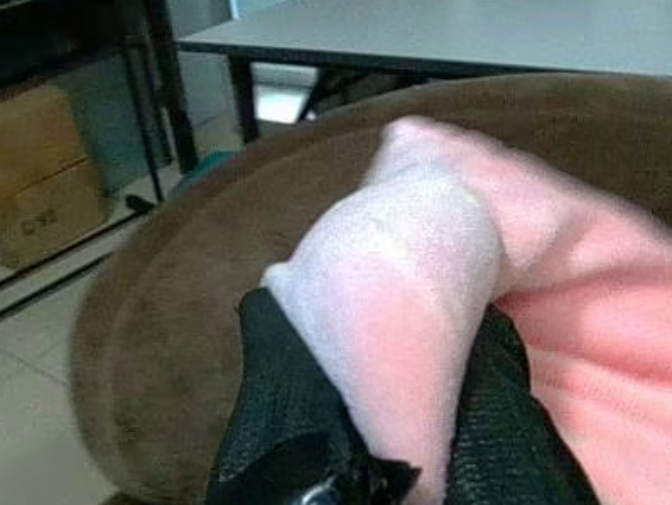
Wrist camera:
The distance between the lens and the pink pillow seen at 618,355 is 0.109 m.
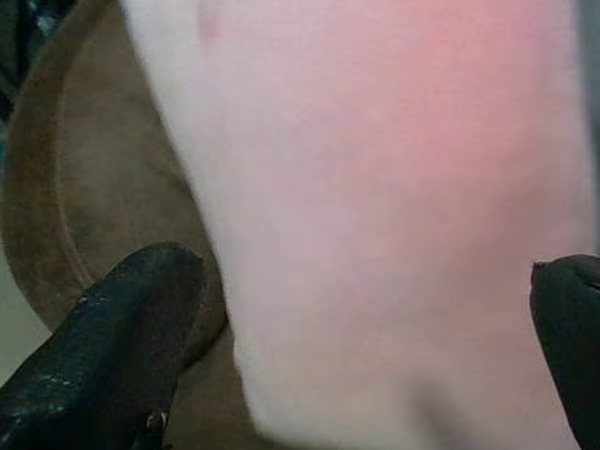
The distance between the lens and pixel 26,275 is 0.530 m.
